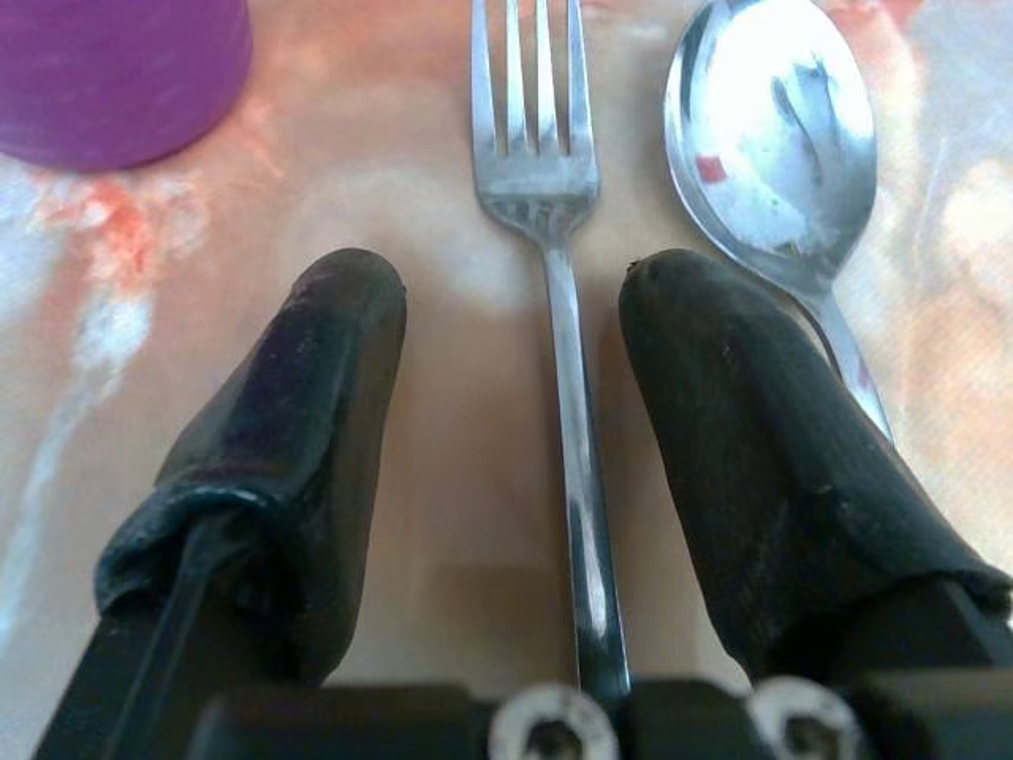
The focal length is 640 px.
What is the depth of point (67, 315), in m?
0.11
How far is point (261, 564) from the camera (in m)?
0.06
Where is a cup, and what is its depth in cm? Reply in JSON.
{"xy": [119, 73], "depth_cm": 9.8}
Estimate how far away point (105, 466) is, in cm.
10.1
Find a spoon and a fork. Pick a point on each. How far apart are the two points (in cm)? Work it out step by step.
Spoon: pixel (766, 133), depth ≈ 11.7 cm
Fork: pixel (553, 287), depth ≈ 10.9 cm
Difference in the image plane ≈ 5.0 cm
Depth difference = 11.7 - 10.9 = 0.8 cm
Distance = sqrt(difference in the image plane^2 + depth difference^2) = sqrt(5.0^2 + 0.8^2) = 5.1 cm
